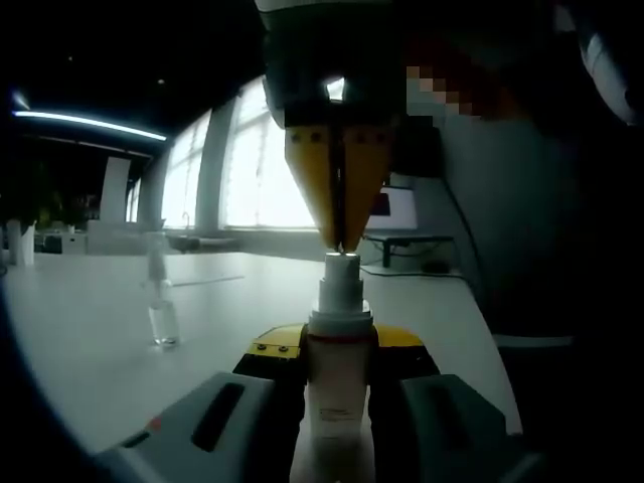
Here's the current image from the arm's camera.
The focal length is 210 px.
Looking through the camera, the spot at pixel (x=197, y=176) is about 2406mm away.
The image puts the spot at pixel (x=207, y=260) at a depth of 828mm.
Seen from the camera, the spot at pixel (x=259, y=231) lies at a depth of 1721mm.
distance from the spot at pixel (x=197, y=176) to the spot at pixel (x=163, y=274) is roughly 2864mm
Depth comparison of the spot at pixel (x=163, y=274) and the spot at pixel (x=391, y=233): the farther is the spot at pixel (x=391, y=233).
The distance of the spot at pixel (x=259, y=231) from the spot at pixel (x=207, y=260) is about 904mm.
